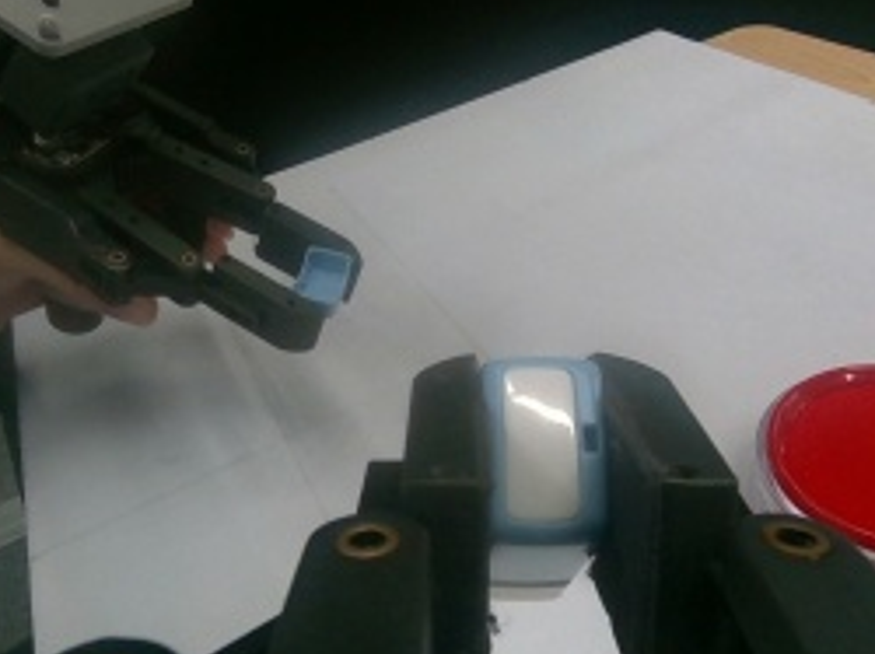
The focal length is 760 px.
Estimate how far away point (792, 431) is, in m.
0.244
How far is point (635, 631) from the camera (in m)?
0.079
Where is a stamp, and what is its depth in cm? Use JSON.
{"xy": [533, 459], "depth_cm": 8.9}
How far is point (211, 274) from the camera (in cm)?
25.0
